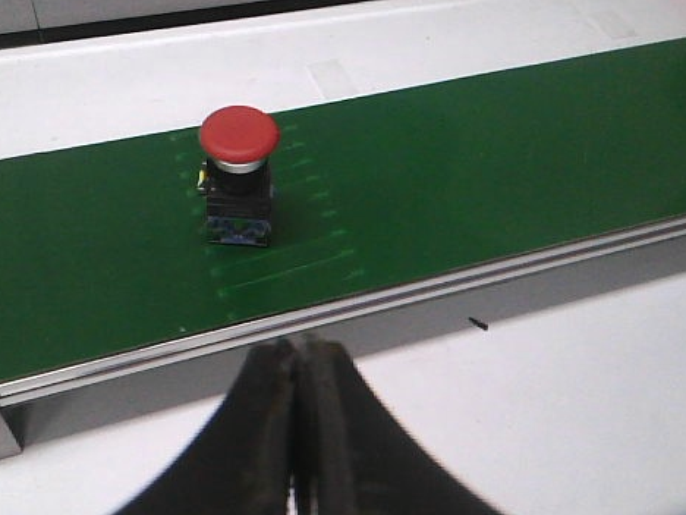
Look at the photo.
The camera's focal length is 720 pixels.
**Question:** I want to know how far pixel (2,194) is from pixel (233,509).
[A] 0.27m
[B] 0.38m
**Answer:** [B] 0.38m

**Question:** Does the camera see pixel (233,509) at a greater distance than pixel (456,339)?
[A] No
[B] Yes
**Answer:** [A] No

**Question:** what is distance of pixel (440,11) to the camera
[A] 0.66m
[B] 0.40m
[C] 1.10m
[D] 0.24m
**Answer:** [A] 0.66m

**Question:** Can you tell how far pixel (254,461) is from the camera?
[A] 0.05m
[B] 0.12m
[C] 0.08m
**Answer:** [C] 0.08m

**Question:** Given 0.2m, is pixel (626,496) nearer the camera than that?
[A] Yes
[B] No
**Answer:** [B] No

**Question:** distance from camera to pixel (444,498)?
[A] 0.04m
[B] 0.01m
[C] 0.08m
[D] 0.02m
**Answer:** [C] 0.08m

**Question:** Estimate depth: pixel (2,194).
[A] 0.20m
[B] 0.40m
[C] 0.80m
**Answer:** [B] 0.40m

